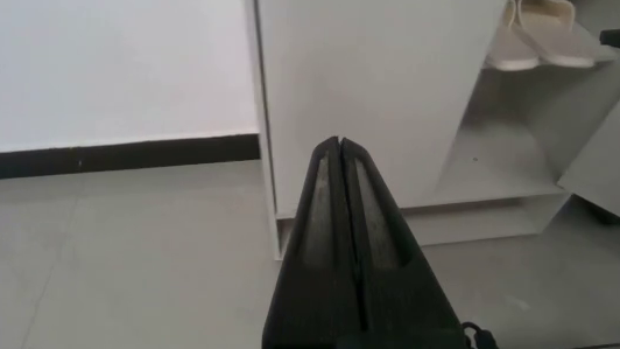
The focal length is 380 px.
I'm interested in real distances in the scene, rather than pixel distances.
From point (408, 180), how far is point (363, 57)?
200 millimetres

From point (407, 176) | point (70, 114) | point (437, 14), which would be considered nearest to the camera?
point (437, 14)

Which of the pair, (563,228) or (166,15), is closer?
(166,15)

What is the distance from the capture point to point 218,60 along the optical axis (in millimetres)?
583

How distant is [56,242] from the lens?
0.616 m

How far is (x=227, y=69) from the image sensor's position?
596 mm

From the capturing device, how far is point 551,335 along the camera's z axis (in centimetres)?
55.9

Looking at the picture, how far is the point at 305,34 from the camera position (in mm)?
328

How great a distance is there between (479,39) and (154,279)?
543mm

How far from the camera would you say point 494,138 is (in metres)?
0.599

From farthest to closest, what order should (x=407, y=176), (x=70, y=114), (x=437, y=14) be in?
(x=70, y=114) > (x=407, y=176) > (x=437, y=14)

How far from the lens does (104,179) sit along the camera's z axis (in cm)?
69.2

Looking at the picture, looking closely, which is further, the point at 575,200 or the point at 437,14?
the point at 575,200

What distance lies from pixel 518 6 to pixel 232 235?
0.532 metres

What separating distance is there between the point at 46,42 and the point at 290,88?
0.409m

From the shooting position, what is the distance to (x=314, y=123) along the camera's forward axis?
1.322ft

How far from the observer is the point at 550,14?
0.498 m

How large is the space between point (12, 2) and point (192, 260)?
433 millimetres

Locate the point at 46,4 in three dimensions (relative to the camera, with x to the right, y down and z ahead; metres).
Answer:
(-0.353, -0.228, 0.500)

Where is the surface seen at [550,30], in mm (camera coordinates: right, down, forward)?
(299, -178, 467)

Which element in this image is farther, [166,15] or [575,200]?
[575,200]

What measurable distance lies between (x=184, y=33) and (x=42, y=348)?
482 millimetres

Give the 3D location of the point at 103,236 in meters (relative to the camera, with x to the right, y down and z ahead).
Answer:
(-0.340, 0.101, 0.626)
